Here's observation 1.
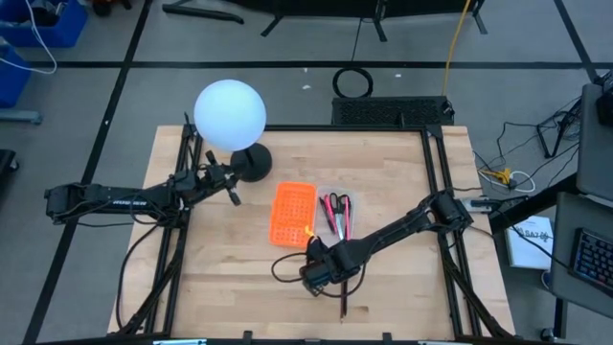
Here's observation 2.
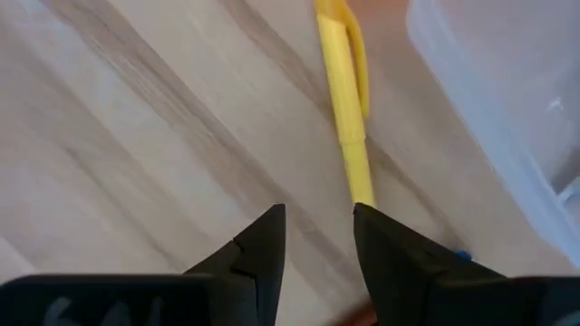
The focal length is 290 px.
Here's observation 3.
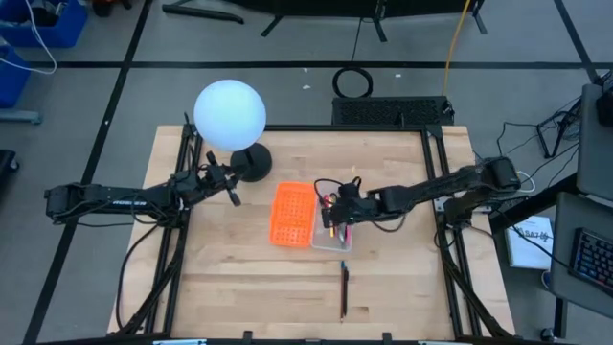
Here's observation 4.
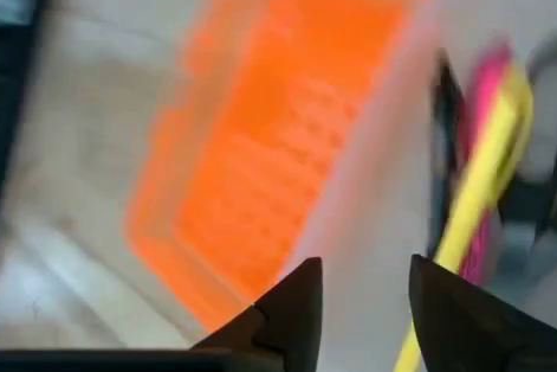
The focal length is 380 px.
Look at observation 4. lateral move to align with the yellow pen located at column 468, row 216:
right by 4.2 centimetres
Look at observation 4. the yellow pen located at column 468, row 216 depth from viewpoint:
14.4 centimetres
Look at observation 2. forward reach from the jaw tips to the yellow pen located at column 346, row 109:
2.8 centimetres
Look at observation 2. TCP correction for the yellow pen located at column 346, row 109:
right by 1.3 centimetres; up by 3.4 centimetres
